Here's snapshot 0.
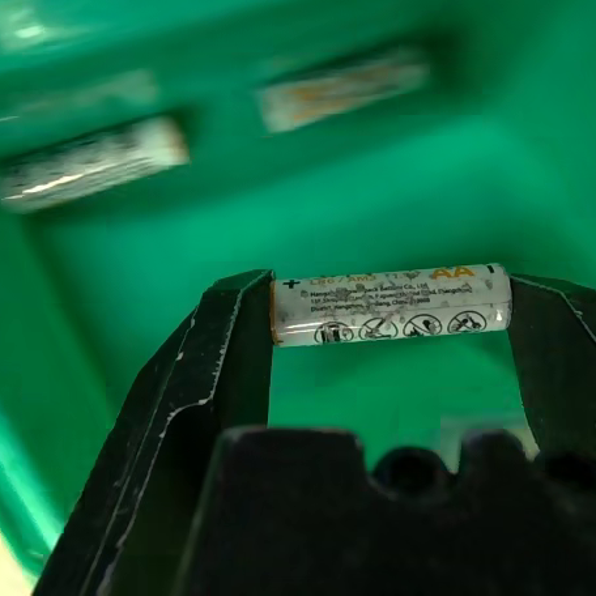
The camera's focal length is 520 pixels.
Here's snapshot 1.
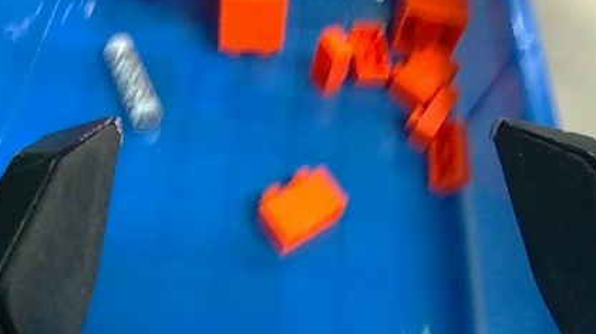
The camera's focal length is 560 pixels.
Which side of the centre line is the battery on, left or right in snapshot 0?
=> right
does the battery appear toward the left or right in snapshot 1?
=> left
